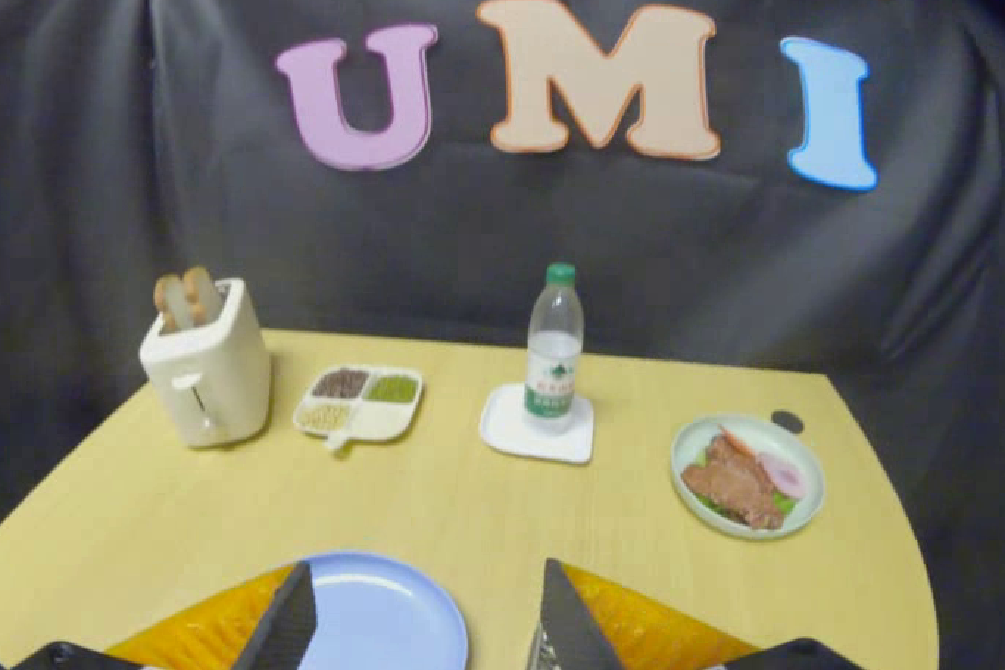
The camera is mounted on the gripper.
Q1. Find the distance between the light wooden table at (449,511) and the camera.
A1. 48.8 centimetres.

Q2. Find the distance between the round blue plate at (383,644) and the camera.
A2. 34.8 centimetres.

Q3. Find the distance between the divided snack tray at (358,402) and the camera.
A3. 63.1 centimetres.

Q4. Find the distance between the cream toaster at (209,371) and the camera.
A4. 52.0 centimetres.

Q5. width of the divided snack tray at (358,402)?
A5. 16.2 centimetres.

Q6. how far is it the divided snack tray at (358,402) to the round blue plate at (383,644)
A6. 36.5 centimetres.

